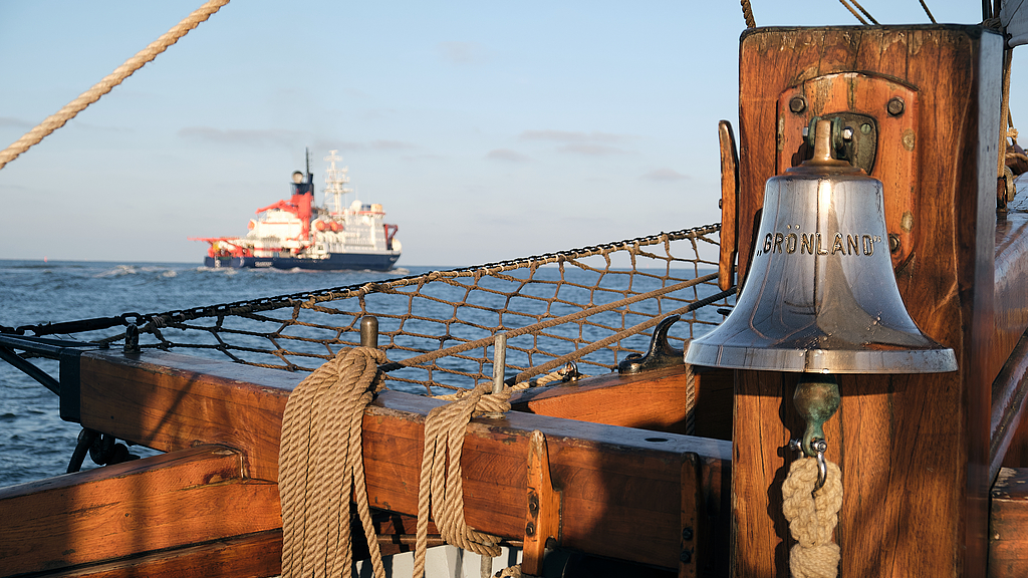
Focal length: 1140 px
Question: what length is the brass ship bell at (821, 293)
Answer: 1.2 ft.

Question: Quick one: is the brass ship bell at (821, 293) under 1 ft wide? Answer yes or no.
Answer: Yes.

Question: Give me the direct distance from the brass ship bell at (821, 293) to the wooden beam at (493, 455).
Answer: 1.8 ft.

